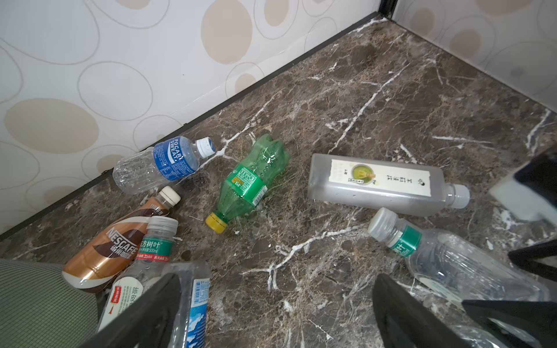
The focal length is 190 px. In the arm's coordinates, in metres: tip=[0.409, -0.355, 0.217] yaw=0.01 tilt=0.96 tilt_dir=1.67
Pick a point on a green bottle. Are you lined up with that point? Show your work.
Green bottle: pixel (250, 180)
Going straight down, the gripper lands at: (293, 286)
Gap right in the picture: about -0.053 m
Gap up in the picture: about 0.127 m
Picture right, in the arm's axes = (cos(yaw), sin(yaw)) = (cos(0.01), sin(0.01)) = (1.000, 0.010)
Picture up, in the arm's axes = (-sin(yaw), cos(yaw)) = (-0.010, 1.000)
Move = gap right * picture right + gap up * picture up = -0.053 * (1.000, 0.010) + 0.127 * (-0.010, 1.000) = (-0.054, 0.126) m
Target = tip + move = (0.409, -0.355) + (-0.054, 0.126) = (0.355, -0.229) m
Length of the move = sqrt((-0.054)^2 + 0.126^2) = 0.137 m
Lined up (within 0.02 m)? 0.137 >= 0.02, so no
